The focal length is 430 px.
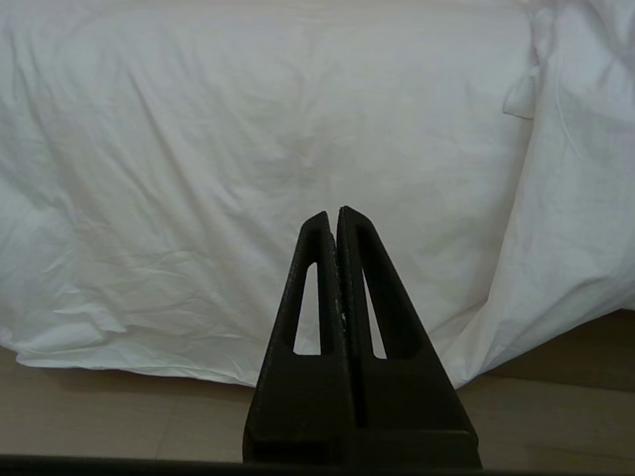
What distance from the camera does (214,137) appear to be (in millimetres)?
469

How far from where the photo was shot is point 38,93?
476 mm

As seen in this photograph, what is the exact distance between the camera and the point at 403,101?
45.9 centimetres

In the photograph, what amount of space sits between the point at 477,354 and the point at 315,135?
0.28 meters

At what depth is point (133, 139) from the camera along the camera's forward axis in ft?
1.55

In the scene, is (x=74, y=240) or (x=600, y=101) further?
(x=74, y=240)

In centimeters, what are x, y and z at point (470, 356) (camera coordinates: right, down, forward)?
(15.6, 12.2, 44.5)

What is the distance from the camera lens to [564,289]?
0.42 metres

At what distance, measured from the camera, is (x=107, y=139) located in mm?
473

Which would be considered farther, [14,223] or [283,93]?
[14,223]

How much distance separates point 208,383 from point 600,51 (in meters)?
0.72

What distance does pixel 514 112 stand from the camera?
0.43 metres

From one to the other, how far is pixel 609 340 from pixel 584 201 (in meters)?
0.51

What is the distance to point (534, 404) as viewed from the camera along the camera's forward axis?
79.1 cm

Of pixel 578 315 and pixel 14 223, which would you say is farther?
pixel 14 223

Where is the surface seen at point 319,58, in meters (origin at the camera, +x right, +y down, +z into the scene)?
(0.002, -0.199, 0.478)

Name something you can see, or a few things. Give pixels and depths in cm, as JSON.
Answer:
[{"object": "hanging duvet", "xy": [203, 165], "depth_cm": 47.0}, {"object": "floor strip", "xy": [71, 410], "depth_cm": 72.2}]

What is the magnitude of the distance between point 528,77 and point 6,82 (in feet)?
1.88
